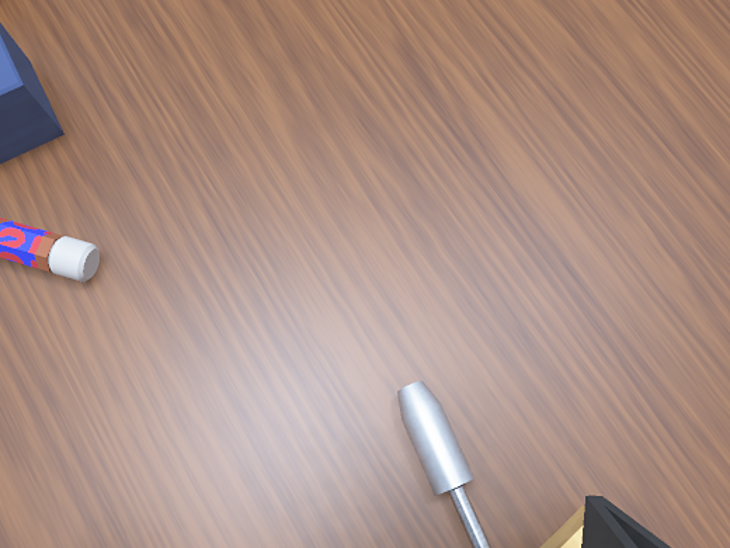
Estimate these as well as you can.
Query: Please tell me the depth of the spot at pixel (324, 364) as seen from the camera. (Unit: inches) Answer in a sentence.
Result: The spot at pixel (324, 364) sits about 7.3 in away.
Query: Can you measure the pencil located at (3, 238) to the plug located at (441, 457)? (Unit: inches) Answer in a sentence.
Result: They're about 4.9 in apart.
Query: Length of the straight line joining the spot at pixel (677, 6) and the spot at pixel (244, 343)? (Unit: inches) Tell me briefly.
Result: Just about 6.5 in.
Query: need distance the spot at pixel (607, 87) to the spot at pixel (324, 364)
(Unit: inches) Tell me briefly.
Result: Close to 4.6 in.
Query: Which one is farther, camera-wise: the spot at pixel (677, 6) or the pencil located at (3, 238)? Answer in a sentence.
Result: The spot at pixel (677, 6) lies farther out.
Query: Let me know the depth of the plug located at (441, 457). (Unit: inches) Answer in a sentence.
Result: That's 6.7 in.
